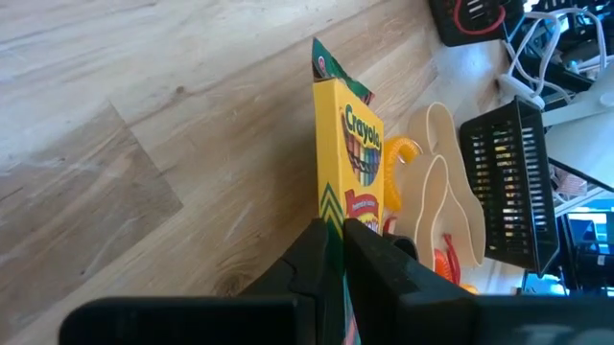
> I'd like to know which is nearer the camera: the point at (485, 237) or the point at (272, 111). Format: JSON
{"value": "point at (272, 111)"}
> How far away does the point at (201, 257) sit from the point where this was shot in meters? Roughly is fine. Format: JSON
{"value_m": 0.11}
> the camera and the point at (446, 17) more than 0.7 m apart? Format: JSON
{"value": false}
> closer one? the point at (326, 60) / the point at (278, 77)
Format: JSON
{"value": "point at (326, 60)"}
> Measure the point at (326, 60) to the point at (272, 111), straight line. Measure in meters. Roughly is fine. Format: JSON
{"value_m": 0.03}
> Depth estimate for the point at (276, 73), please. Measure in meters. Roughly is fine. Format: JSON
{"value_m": 0.15}
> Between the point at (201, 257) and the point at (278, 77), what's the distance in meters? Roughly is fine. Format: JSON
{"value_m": 0.09}
